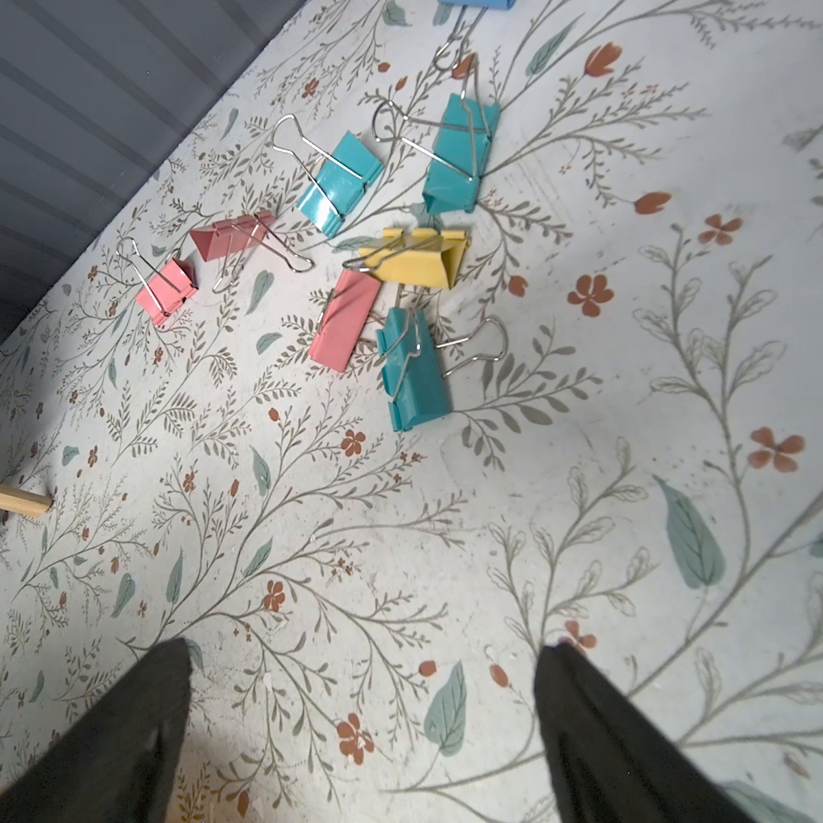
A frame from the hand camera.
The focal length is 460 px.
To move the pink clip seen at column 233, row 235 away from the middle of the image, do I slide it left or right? Left
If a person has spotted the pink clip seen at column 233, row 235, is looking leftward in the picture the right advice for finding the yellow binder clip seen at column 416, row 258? No
